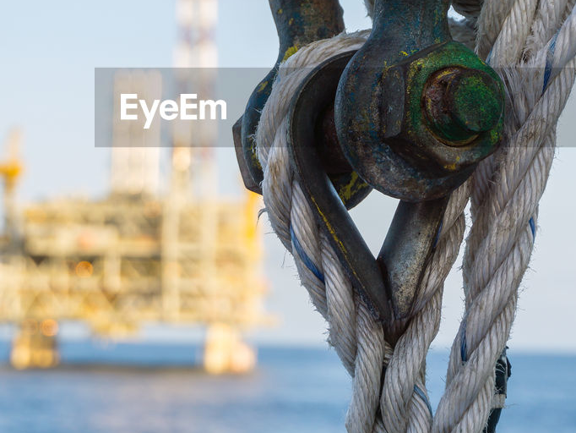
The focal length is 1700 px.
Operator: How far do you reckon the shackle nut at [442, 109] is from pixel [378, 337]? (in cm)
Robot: 10.3
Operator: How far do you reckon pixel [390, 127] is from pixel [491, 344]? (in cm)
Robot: 11.1
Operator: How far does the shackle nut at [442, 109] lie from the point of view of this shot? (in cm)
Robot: 70.3
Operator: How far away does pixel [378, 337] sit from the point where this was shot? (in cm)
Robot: 72.6
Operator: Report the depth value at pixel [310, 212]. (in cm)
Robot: 73.2
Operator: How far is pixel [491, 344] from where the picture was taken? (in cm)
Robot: 74.0
